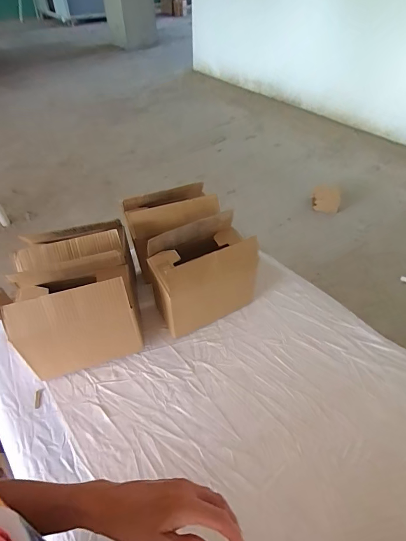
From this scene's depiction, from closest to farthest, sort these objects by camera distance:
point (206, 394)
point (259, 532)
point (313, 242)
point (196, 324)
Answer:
point (259, 532)
point (206, 394)
point (196, 324)
point (313, 242)

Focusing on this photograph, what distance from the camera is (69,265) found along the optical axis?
0.671 meters

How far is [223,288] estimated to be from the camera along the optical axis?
2.381 ft

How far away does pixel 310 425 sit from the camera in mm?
642

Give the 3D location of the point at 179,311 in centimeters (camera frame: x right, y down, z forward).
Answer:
(-5.3, 9.1, 71.9)

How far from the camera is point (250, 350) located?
75.9 centimetres

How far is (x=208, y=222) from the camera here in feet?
2.438

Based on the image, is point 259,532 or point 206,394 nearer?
point 259,532

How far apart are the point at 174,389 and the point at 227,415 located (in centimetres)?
12.3

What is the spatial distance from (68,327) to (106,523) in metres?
0.430

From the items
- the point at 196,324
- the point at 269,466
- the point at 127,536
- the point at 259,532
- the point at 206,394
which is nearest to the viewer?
the point at 127,536

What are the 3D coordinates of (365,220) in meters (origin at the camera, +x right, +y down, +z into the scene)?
(1.130, -0.350, 2.247)

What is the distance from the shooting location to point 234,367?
0.731m

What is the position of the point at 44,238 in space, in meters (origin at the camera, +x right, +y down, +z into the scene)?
(-0.377, -0.076, 0.771)

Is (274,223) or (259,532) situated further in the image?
(274,223)

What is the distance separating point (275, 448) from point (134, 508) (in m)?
0.397

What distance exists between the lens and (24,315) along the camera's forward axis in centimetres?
60.8

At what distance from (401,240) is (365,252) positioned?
33.5 centimetres

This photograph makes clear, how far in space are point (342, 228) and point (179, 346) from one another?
176.1 centimetres

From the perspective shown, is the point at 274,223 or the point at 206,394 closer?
the point at 206,394

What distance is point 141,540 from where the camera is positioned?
0.291 metres

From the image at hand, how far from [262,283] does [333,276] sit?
1.093 meters

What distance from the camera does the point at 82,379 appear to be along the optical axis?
71.7 cm
